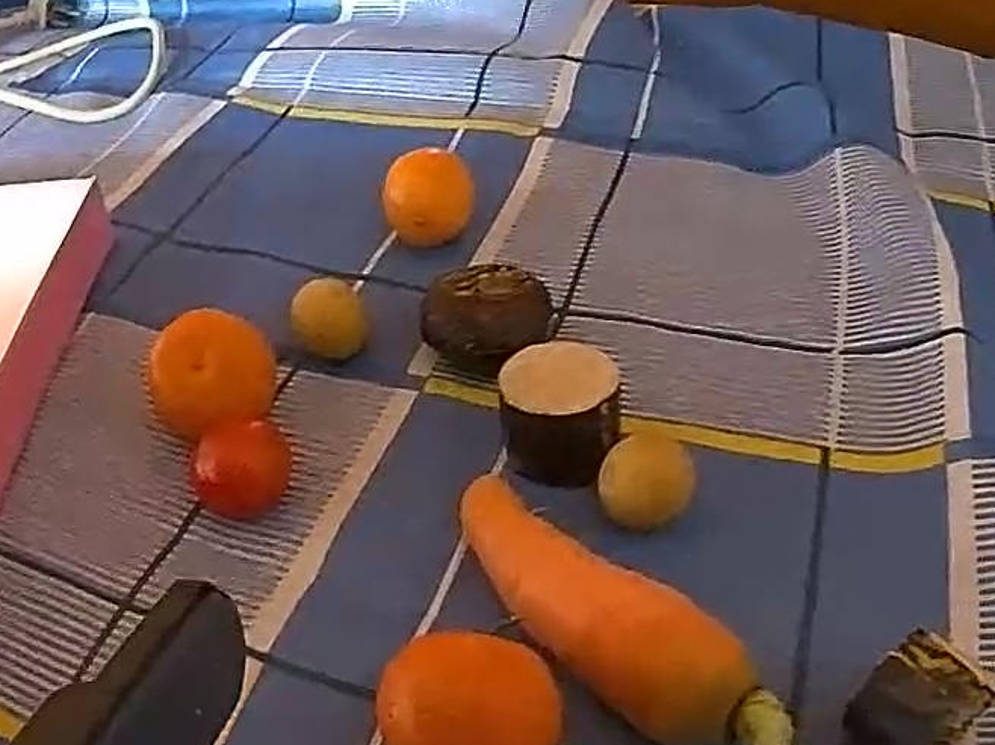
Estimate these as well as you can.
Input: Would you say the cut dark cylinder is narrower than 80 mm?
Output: yes
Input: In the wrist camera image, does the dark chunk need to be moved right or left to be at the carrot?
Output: left
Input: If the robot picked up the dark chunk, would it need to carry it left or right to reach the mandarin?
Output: left
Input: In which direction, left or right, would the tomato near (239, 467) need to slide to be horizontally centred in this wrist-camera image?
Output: right
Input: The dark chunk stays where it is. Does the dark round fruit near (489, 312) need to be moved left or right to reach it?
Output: right
